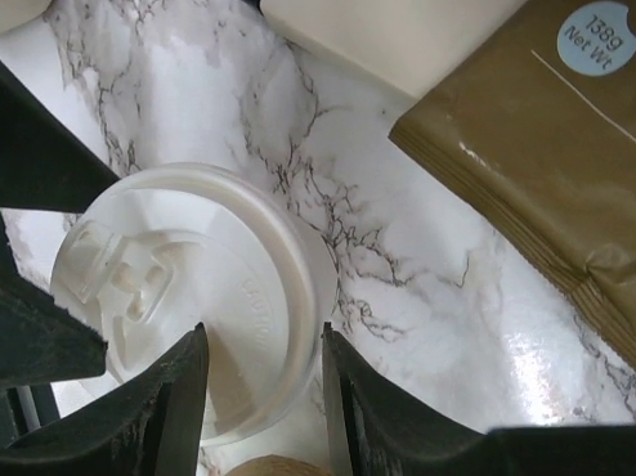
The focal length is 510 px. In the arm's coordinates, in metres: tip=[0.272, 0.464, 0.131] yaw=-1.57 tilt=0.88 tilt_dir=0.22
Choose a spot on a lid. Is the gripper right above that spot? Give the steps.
Lid: pixel (153, 286)
Going straight down, the gripper lands at: (264, 342)
Gap right in the image ≈ -0.033 m
Gap up in the image ≈ 0.017 m
Image right, in the arm's axes = (cos(yaw), sin(yaw)) = (cos(-1.57), sin(-1.57)) = (0.001, -1.000)
Image up, in the arm's axes = (-sin(yaw), cos(yaw)) = (1.000, 0.001)
Move = gap right × image right + gap up × image up = -0.033 × (0.001, -1.000) + 0.017 × (1.000, 0.001) = (0.017, 0.033) m
New position = tip + move = (0.272, 0.464) + (0.017, 0.033) = (0.289, 0.497) m
Length of the move = √(0.017² + 0.033²) = 0.037 m
Lined up (within 0.02 m)? 0.037 ≥ 0.02, so no
